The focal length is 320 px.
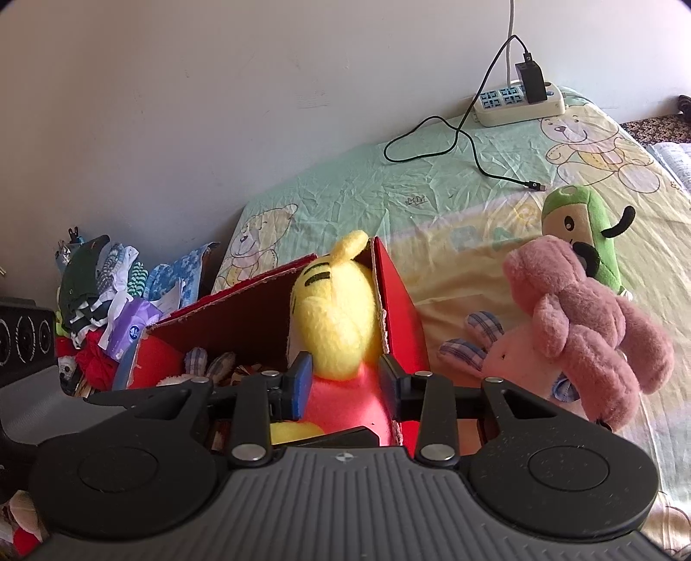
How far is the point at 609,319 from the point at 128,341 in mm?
743

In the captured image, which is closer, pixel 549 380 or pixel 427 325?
pixel 549 380

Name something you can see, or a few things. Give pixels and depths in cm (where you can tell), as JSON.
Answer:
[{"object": "bear-print bed sheet", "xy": [366, 194], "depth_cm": 51.3}, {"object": "yellow tiger plush", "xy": [342, 320], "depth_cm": 17.0}, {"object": "red cardboard box", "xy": [401, 310]}, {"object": "green-hooded plush", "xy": [578, 229], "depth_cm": 22.0}, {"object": "pale power strip", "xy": [517, 103], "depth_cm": 43.3}, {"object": "shaggy pink plush", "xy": [592, 328], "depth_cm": 15.9}]

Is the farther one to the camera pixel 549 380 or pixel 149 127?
pixel 149 127

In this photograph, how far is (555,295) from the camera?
0.190 meters

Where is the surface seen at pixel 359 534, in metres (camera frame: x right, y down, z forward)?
(0.002, 0.038, 0.037)

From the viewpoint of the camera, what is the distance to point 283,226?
569mm

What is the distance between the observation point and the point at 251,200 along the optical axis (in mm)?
715

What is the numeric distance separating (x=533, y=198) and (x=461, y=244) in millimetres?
119

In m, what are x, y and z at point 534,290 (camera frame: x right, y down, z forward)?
(0.134, 0.007, 0.202)

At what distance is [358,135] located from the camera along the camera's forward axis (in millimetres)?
598

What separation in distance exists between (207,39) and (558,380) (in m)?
0.693

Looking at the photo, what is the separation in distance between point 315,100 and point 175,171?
1.210 ft

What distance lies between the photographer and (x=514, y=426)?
61 mm

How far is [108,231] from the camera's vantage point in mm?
775

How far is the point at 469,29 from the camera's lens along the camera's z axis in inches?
16.21

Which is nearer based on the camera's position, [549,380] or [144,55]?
[549,380]

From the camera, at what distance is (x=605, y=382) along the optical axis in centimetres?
12.9
